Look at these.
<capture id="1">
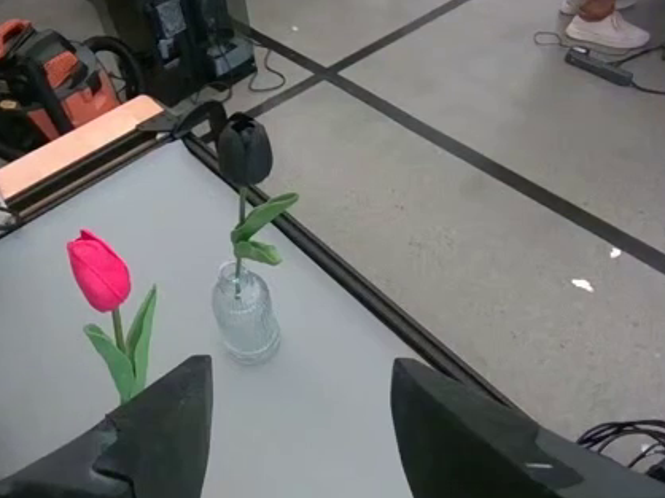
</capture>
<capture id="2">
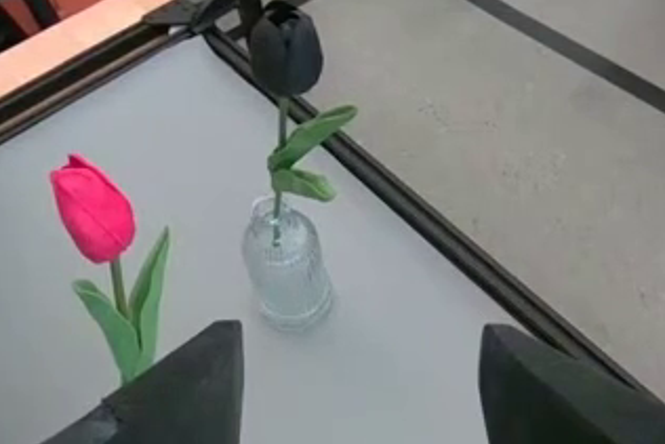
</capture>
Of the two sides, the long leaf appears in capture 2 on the left.
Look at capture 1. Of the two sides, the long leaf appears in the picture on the left.
